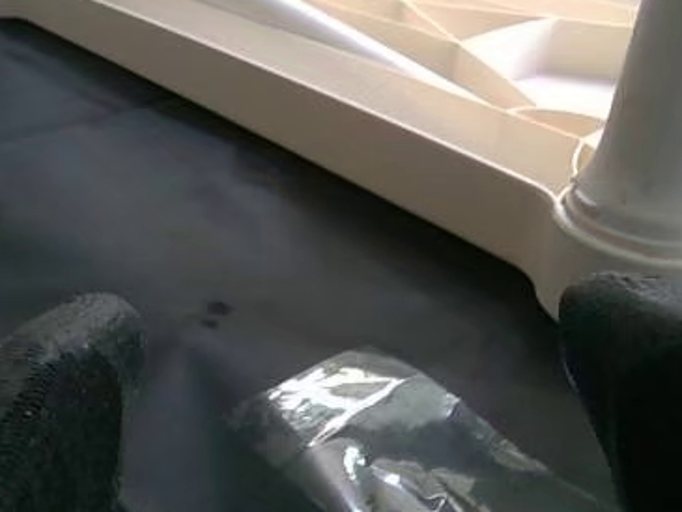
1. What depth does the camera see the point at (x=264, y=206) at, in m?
0.317 m
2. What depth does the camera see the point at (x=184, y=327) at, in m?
0.244 m
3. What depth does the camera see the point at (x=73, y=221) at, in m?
0.293 m
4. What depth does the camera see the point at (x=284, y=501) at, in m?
0.188 m
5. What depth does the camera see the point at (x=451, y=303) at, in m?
0.272 m
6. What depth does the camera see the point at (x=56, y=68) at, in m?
0.434 m
